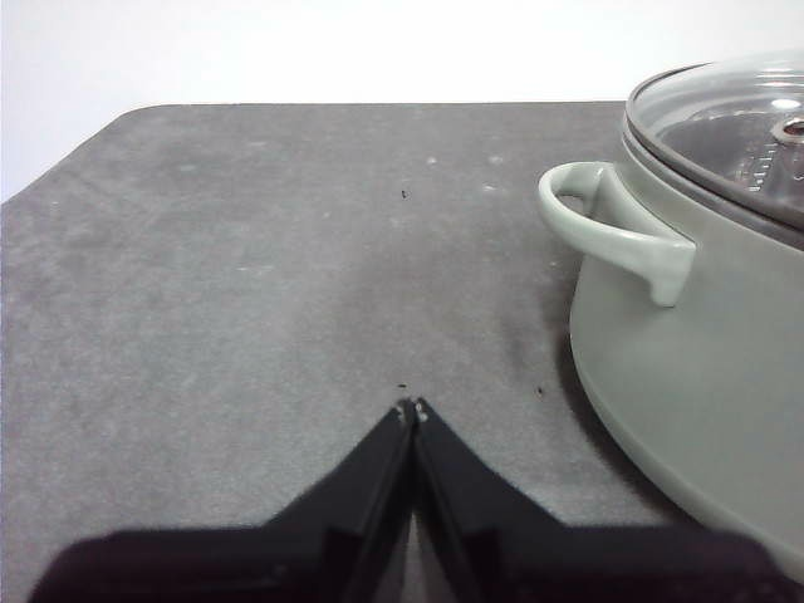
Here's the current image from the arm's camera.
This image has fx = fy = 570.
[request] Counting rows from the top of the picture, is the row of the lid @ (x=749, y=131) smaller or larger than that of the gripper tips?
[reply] The row number is smaller for the lid @ (x=749, y=131).
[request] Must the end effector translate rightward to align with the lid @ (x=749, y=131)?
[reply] Yes.
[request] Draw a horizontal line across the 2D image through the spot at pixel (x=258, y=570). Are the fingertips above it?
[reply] Yes.
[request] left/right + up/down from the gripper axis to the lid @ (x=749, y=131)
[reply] Shift 16.7cm to the right and 5.2cm up.
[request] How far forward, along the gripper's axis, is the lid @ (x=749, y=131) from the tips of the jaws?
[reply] Still 18.1cm.
